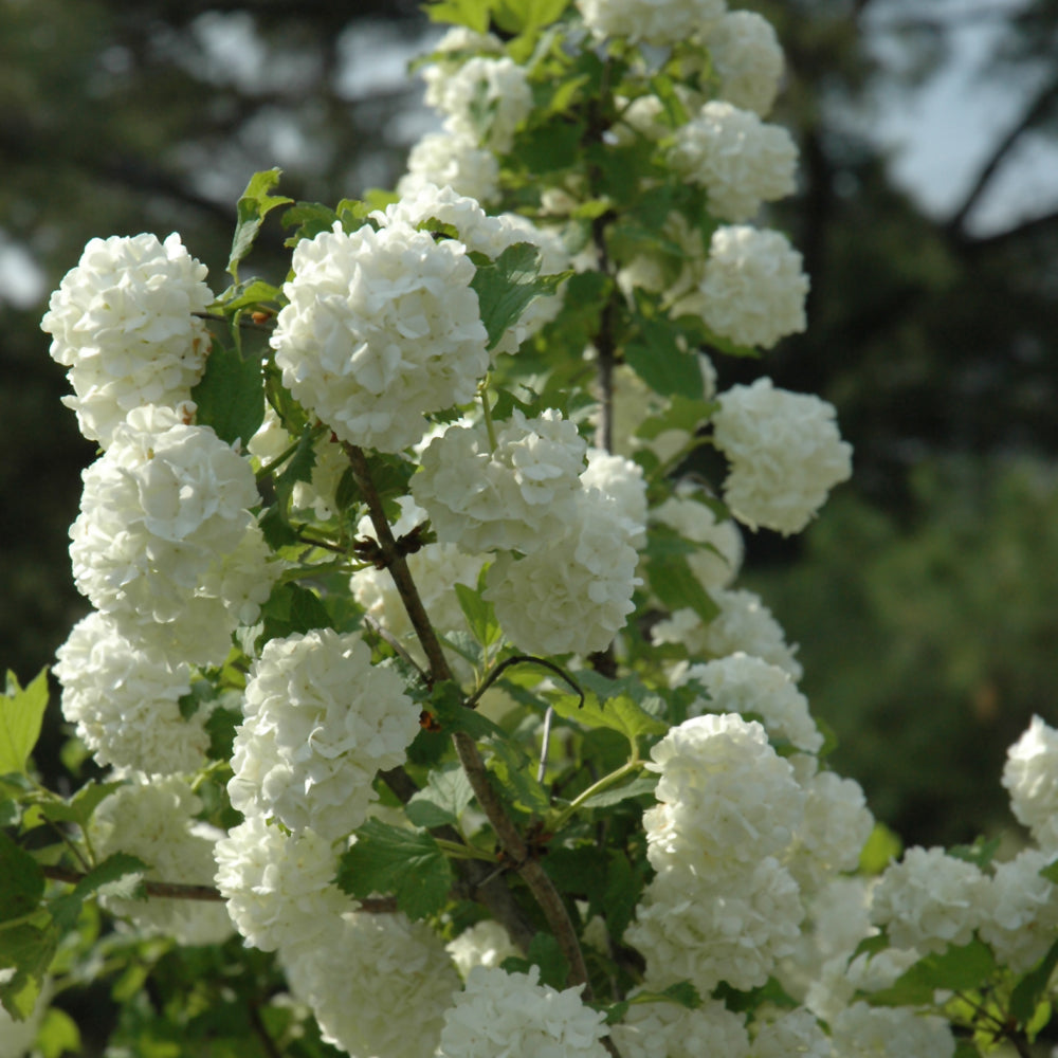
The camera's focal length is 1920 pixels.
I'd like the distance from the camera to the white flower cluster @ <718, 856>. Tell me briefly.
0.646 metres, roughly.
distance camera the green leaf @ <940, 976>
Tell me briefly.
About 0.760 metres.
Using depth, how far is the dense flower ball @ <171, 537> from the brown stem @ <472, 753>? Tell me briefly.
I'd say 0.140 metres.
